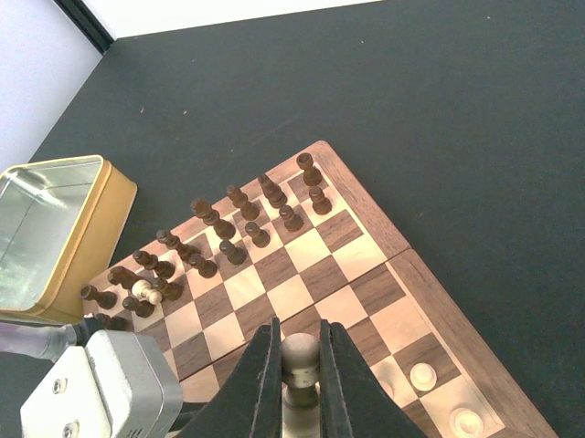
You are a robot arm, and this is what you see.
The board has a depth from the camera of 0.276 m.
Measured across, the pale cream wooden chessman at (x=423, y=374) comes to 0.015 m.
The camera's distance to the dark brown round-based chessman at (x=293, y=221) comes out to 0.300 m.
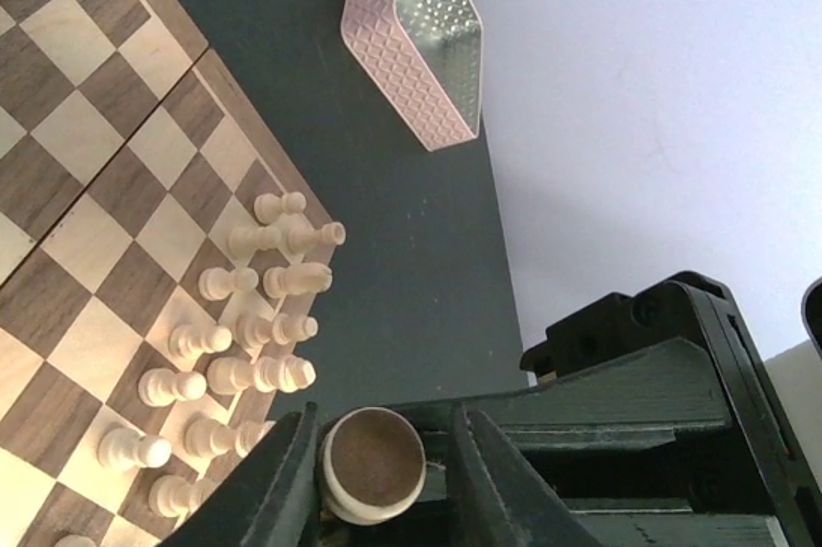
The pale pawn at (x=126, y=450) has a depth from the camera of 0.220 m.
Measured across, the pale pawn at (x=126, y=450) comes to 0.013 m.
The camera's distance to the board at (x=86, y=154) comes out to 0.237 m.
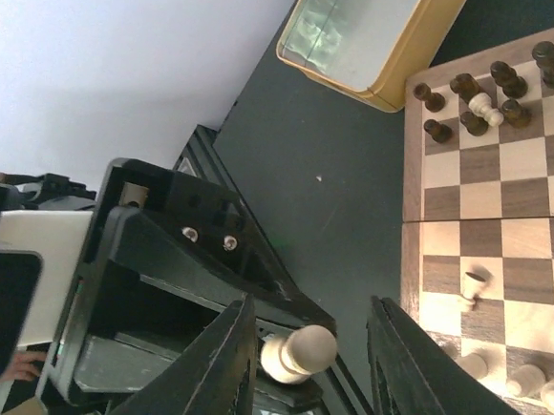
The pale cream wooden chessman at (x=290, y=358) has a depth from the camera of 0.097 m.
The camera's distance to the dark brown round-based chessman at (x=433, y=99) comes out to 0.320 m.
